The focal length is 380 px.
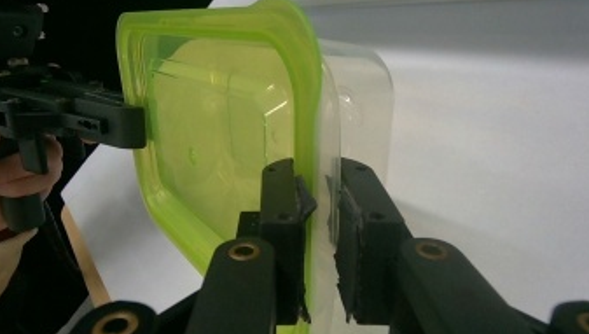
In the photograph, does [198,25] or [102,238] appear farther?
[102,238]

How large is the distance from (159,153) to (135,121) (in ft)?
0.072

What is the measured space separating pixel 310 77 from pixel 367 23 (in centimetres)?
21.8

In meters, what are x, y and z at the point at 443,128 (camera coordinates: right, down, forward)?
(0.077, -0.020, 0.201)

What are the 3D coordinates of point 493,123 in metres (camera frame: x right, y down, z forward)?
(0.096, -0.021, 0.185)

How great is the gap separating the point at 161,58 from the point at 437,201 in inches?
6.15

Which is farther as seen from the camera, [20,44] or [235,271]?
[20,44]

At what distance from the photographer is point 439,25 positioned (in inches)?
9.48

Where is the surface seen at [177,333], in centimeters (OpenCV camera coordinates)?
(-1.9, 2.6, 5.9)

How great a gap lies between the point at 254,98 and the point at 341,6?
19.0cm

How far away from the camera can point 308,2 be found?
33.9cm

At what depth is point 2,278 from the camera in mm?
312

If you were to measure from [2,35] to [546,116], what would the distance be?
0.976 ft

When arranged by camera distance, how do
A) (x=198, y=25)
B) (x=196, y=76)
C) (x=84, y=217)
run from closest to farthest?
(x=198, y=25) → (x=196, y=76) → (x=84, y=217)

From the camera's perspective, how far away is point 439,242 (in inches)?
2.89

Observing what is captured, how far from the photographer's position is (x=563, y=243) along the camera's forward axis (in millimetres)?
144

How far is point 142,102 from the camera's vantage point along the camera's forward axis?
0.702 ft

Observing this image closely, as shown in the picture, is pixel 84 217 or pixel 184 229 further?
pixel 84 217

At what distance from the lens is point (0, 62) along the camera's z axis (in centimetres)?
22.8

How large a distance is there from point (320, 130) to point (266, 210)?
0.084 feet

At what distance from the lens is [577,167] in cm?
15.4

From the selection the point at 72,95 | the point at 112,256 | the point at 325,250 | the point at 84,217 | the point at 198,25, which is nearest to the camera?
the point at 325,250

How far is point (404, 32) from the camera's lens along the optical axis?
25.7 cm
